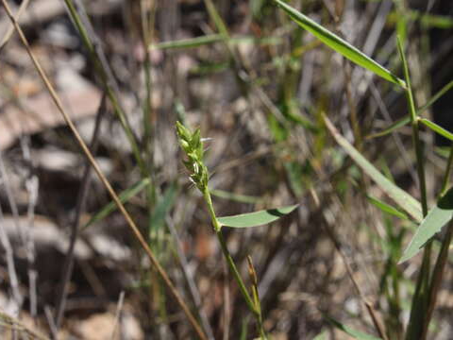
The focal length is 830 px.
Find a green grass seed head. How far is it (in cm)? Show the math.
Position in the image: (193, 155)
Opposite edges: (178, 122), (203, 191)
Size in the image = √((203 − 178)² + (191 − 122)²) = 73 px
Actual size ≈ 1.9 cm
Depth = focal length × actual size / size in the image = 830 × 1.9 / 73 = 21.6 cm
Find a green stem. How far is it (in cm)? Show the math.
Position in the image: (228, 253)
Opposite edges: (204, 189), (257, 319)
Size in the image = √((257 − 204)² + (319 − 189)²) = 140 px
Actual size ≈ 3.7 cm
Depth = focal length × actual size / size in the image = 830 × 3.7 / 140 = 21.9 cm
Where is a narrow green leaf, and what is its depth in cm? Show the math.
Position in the image: (378, 176)
Opposite edges: (324, 120), (422, 218)
Size in the image = √((422 − 324)² + (218 − 120)²) = 139 px
Actual size ≈ 4.4 cm
Depth = focal length × actual size / size in the image = 830 × 4.4 / 139 = 26.3 cm
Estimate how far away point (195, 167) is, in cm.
21.1
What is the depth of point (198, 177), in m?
0.211
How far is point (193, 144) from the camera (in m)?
0.212
